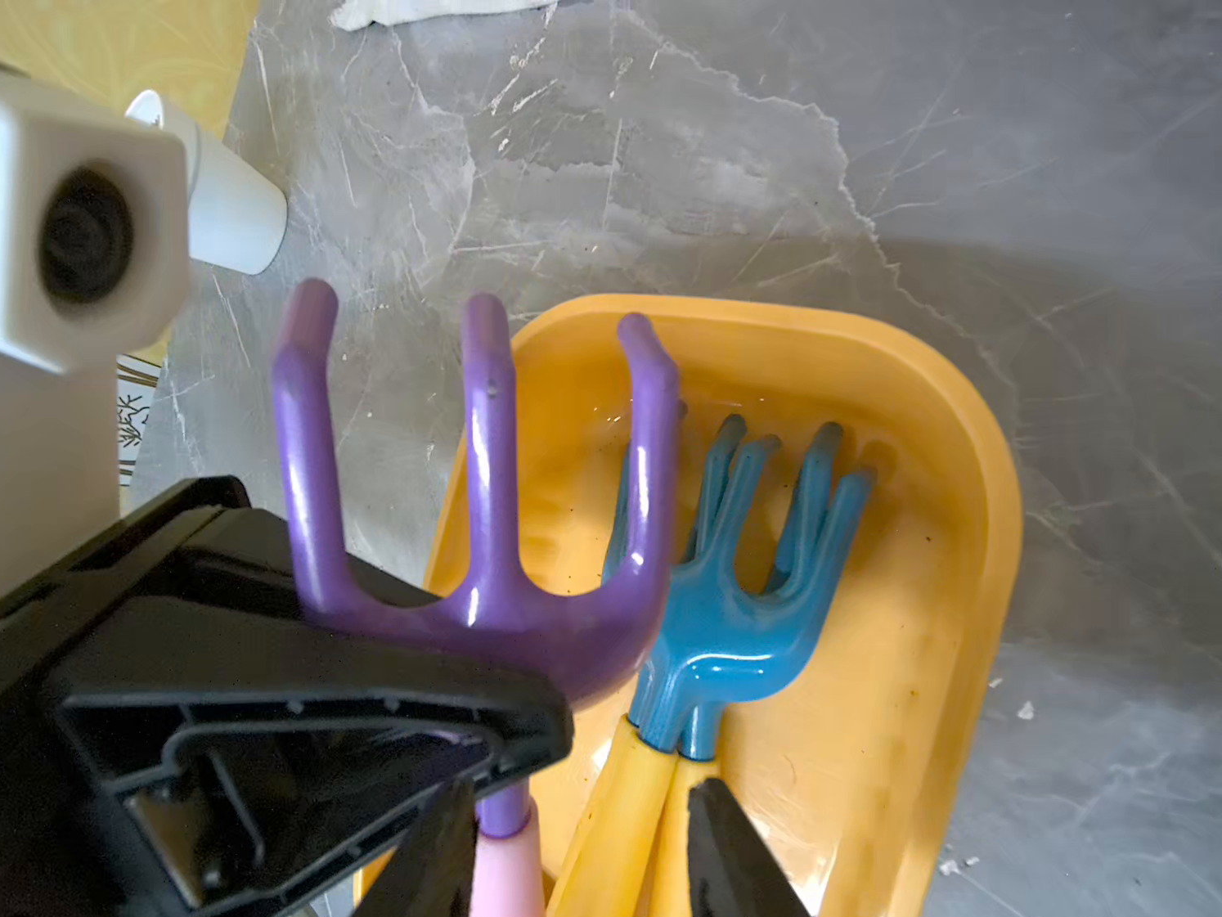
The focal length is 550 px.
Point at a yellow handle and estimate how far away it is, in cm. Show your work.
Position in the image: (612, 843)
Opposite edges: (571, 843), (646, 865)
Apparent size = sqrt((646 - 571)**2 + (865 - 843)**2) = 78 px
True size ~ 2.6 cm
Distance from the camera = focal length * true size / apparent size = 550 * 2.6 / 78 = 18.3 cm
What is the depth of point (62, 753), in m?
0.085
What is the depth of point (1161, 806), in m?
0.144
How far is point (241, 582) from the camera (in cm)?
11.3
